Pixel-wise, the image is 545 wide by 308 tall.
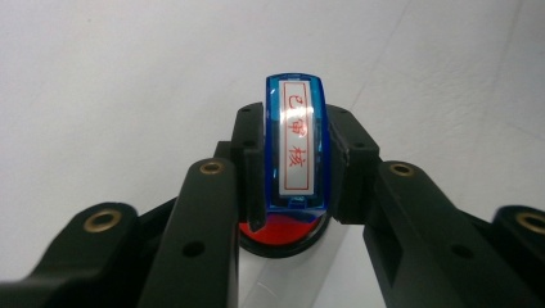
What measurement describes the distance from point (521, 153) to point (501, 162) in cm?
1.9

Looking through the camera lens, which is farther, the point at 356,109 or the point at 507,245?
the point at 356,109

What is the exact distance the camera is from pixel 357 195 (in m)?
0.089

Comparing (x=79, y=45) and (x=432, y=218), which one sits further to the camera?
(x=79, y=45)

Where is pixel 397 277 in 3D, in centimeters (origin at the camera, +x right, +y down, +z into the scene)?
(3.0, 2.9, 6.6)

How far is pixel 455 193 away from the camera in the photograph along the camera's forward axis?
186 millimetres

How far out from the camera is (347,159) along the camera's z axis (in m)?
0.084

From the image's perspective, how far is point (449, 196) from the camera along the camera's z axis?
0.184 meters

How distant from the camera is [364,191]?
8.8cm

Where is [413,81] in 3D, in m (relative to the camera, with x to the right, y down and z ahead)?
(0.112, -0.058, 0.222)

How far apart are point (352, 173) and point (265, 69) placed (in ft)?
0.503

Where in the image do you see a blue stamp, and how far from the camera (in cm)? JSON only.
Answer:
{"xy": [296, 144], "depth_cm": 9.9}

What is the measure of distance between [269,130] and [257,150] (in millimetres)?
18

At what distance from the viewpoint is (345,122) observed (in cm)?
10.1

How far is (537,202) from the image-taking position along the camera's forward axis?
0.187 m

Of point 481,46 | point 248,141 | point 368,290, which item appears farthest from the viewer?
point 481,46

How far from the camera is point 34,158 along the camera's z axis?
178 millimetres

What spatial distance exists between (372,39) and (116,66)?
208mm
